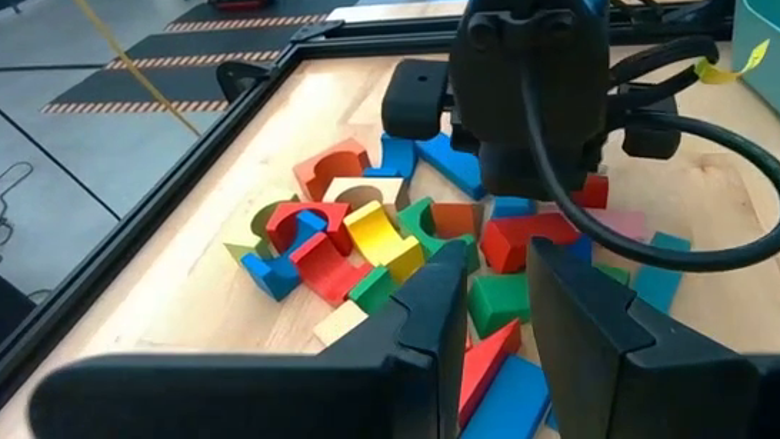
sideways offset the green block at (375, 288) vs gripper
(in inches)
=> Left 2.4 in
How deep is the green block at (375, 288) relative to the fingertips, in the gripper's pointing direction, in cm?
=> About 16.1 cm
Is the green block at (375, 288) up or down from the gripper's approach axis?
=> Down
